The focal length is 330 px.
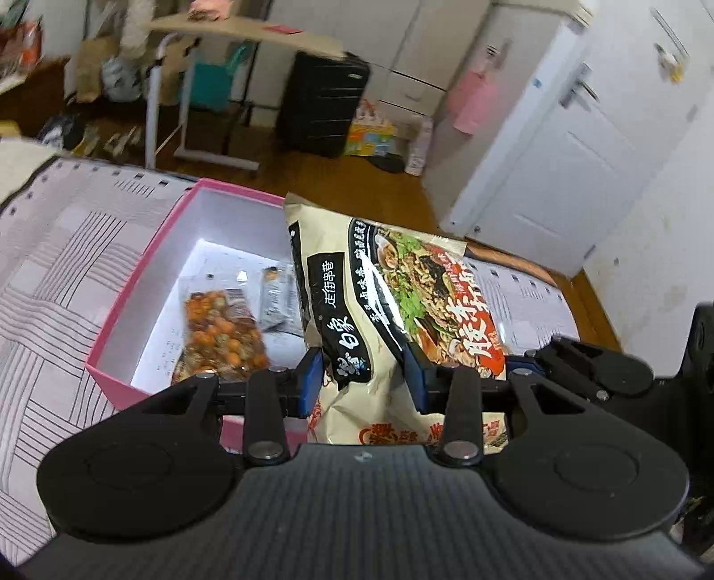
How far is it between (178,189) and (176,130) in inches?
31.56

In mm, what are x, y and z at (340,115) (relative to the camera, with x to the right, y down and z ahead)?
(-95, -767, 1461)

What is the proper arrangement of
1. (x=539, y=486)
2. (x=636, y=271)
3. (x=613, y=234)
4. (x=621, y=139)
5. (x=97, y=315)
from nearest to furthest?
(x=539, y=486), (x=97, y=315), (x=621, y=139), (x=636, y=271), (x=613, y=234)

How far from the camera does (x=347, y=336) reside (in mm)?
153

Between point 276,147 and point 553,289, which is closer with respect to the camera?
point 553,289

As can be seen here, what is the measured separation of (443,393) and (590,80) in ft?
4.940

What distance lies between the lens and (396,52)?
1.422 m

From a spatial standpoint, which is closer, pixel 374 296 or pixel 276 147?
pixel 374 296

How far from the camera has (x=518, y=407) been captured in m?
0.075

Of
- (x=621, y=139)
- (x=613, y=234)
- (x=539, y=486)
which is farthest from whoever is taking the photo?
(x=613, y=234)

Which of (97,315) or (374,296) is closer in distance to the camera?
(374,296)

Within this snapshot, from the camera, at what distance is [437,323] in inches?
7.05

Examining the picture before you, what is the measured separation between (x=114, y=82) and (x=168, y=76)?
0.307m

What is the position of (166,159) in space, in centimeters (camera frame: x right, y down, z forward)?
(-79.0, -48.0, 113.9)

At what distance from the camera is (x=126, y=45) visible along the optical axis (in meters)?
0.790

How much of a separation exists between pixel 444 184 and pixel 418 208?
17.9cm

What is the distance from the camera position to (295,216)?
0.590 ft

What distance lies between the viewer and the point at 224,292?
396 millimetres

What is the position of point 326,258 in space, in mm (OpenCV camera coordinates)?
(-17, -9, 171)

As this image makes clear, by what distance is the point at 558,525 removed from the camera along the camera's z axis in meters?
0.038

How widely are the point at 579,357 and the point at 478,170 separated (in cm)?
129.6

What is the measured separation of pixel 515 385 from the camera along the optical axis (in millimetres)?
86

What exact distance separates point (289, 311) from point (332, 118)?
1.324 meters
